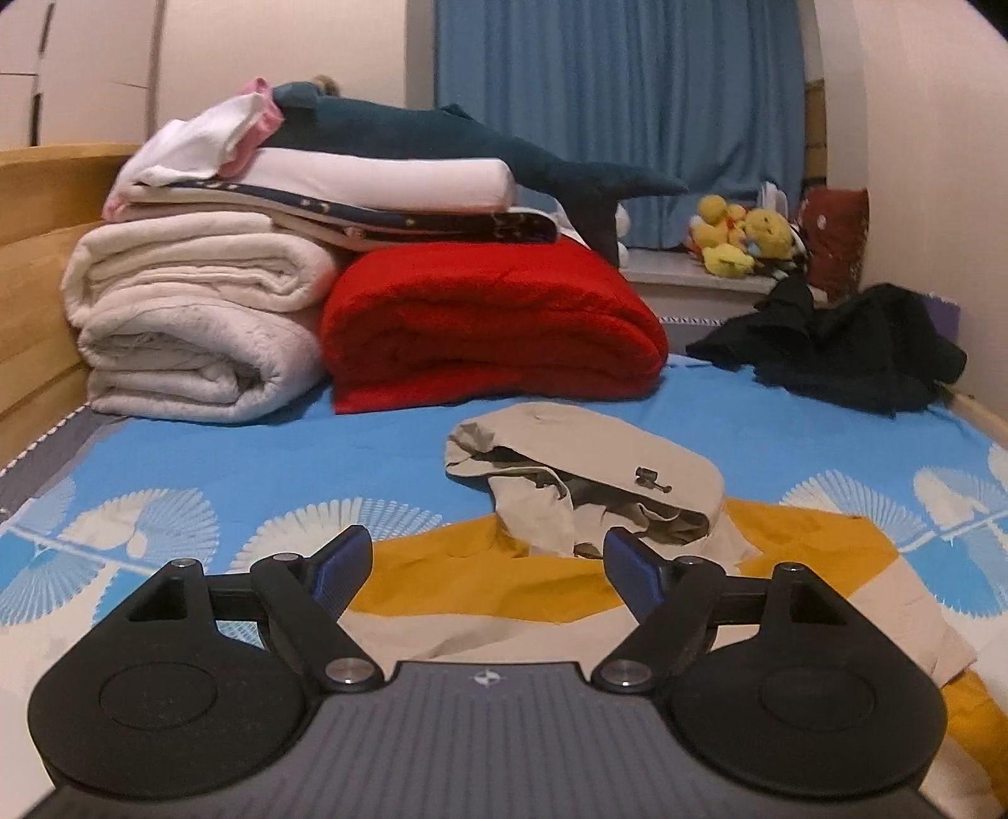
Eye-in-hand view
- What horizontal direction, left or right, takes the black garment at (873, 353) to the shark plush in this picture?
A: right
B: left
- B
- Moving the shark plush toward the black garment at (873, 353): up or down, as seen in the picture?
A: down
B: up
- A
